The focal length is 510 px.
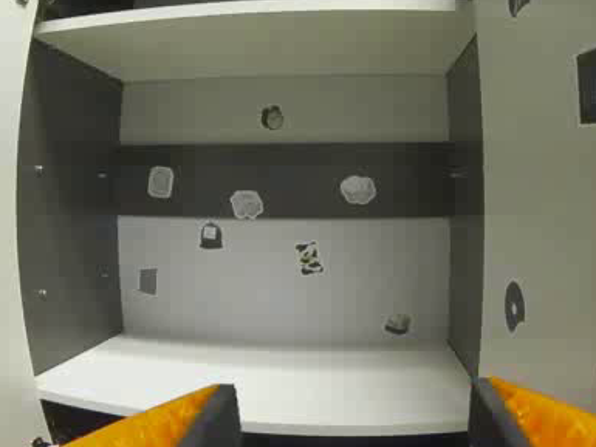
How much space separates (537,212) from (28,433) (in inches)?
21.69

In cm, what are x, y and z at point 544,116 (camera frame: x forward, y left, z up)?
(27.1, -15.1, 7.2)

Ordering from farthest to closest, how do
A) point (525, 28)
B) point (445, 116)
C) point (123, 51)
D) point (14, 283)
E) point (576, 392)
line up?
point (445, 116)
point (123, 51)
point (14, 283)
point (525, 28)
point (576, 392)

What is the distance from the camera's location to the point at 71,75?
1.848 ft

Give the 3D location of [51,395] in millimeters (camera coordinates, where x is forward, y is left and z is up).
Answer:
(475, 275, -223)

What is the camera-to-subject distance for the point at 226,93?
72.7 centimetres

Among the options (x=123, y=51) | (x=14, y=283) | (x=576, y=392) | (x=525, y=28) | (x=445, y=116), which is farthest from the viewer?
(x=445, y=116)

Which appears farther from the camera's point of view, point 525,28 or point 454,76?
point 454,76

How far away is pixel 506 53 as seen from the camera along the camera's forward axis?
0.332 m

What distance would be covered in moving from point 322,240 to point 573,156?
50.6 centimetres

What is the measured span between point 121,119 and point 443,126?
0.501m

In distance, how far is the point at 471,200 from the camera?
0.544 metres

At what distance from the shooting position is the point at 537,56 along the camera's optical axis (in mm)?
271

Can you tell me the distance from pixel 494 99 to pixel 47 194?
1.627ft

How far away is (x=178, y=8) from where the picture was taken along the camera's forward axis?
0.441 meters

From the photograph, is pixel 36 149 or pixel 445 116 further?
pixel 445 116

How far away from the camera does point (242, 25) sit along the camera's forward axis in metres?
0.477

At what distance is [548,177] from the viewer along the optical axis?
27.0 cm

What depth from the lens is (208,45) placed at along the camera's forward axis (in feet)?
1.794

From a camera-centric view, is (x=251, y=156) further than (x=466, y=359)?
Yes

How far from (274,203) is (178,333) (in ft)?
0.922

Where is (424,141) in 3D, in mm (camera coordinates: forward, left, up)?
(694, -185, 134)

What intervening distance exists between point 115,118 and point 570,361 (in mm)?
703
